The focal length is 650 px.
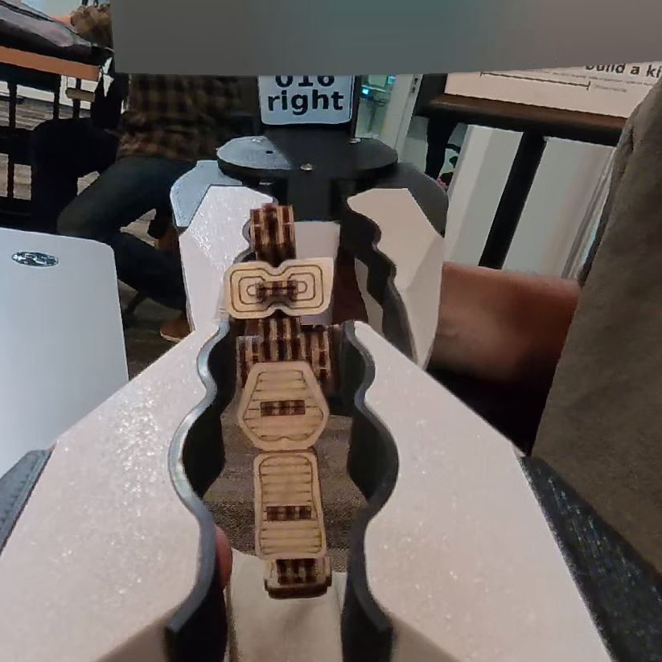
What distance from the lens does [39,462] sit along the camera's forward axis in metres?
0.09

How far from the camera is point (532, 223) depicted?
2982mm

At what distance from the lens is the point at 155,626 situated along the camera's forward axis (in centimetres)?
6.5

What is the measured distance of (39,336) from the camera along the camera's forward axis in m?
0.39

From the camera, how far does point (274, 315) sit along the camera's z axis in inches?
5.42

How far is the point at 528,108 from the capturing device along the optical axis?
644mm

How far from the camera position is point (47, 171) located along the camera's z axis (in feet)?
6.96

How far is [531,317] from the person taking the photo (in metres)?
0.38
